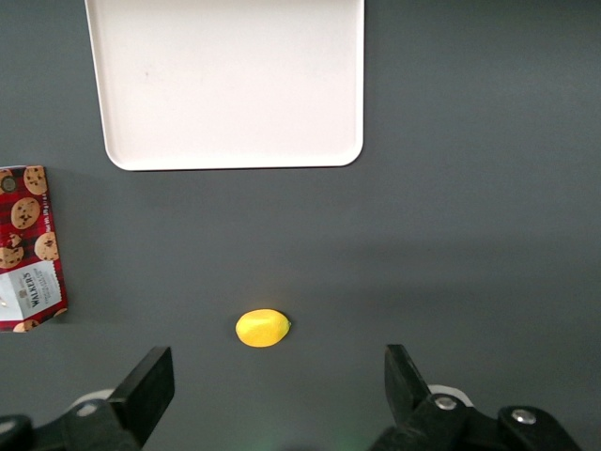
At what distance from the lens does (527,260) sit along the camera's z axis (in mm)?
555

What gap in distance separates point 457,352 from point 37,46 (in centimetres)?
78.8

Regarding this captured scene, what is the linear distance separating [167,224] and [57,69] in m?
0.268

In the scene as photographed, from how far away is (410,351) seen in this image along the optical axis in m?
0.598

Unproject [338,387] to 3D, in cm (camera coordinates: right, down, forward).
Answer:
(6.0, 26.8, 61.9)

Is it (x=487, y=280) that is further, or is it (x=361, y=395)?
(x=361, y=395)

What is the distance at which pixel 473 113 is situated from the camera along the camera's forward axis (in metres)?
0.513

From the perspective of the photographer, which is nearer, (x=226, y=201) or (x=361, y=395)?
(x=226, y=201)

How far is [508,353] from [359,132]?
1.418 feet

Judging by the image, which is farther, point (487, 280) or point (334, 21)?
point (487, 280)

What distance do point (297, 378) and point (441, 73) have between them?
0.524m

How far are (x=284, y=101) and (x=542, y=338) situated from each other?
1.806ft

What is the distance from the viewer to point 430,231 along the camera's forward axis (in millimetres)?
553

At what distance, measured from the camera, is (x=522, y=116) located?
1.676 feet

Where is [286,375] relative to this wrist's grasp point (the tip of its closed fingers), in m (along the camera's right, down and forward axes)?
(-0.016, 0.194, 0.454)

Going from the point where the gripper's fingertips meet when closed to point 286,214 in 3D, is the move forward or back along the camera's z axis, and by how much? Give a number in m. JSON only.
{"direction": "forward", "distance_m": 0.393}

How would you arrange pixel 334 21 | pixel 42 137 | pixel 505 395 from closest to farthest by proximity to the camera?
pixel 334 21 → pixel 42 137 → pixel 505 395

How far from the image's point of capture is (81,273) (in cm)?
59.5

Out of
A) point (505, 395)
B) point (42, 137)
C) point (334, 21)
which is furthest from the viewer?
point (505, 395)

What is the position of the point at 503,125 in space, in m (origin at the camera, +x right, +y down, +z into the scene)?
(0.285, -0.149, 0.515)

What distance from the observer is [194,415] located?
64.5 cm

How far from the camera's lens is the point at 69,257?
58.9 centimetres

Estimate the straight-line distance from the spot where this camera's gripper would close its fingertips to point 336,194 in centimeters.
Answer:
40.3

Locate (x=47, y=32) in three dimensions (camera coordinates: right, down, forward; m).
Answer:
(-0.362, -0.280, 0.513)

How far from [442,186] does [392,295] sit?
184 millimetres

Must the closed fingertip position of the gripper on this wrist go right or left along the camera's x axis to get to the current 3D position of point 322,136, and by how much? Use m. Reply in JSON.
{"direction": "right", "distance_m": 0.040}

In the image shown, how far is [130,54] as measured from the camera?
0.515 meters
